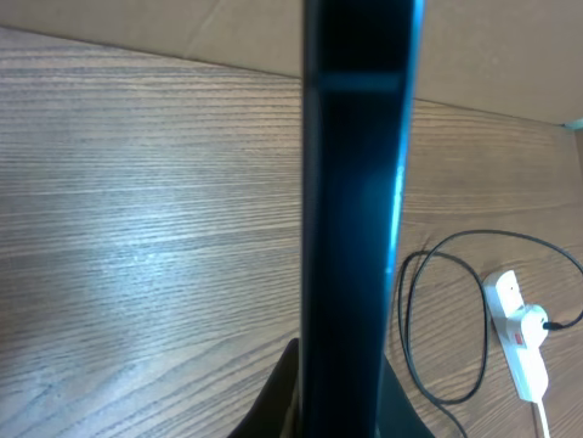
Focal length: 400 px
Operator: In this picture, how far from the camera is the spot at (41, 410)? (in inches)
Robot: 11
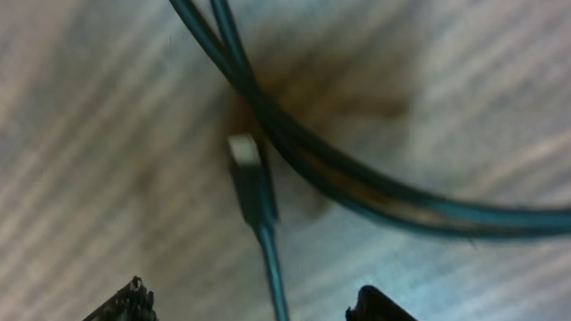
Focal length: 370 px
Operator: In this picture, how far from the camera is the spot at (374, 253)? (in inches)
Robot: 5
